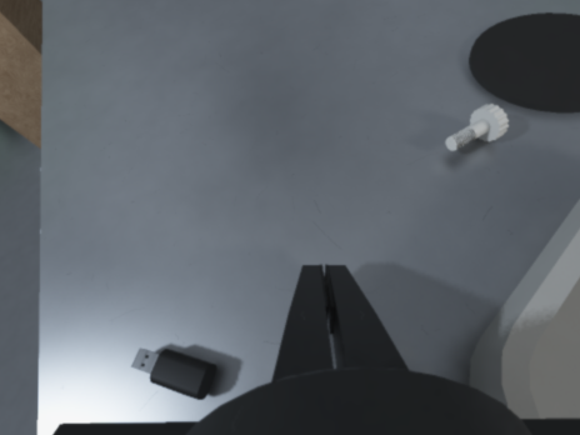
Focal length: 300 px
| the bolt at pixel column 484, row 124 observed depth | 15.4 cm. |
| dist the bolt at pixel column 484, row 124 to the coaster at pixel column 550, row 61 | 7.8 cm. |
| closest to lens, the plug at pixel column 176, row 371 or the coaster at pixel column 550, row 61 | The plug. |
| depth reading for the spot at column 64, row 320 | 16.4 cm. |
| real distance the plug at pixel column 176, row 371 to the spot at column 64, row 320 | 8.2 cm. |
